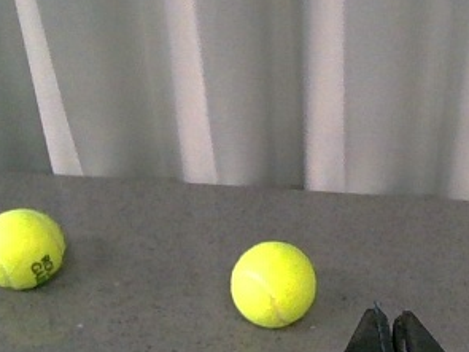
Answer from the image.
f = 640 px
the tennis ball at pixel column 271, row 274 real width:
67 mm
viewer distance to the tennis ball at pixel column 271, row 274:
489 mm
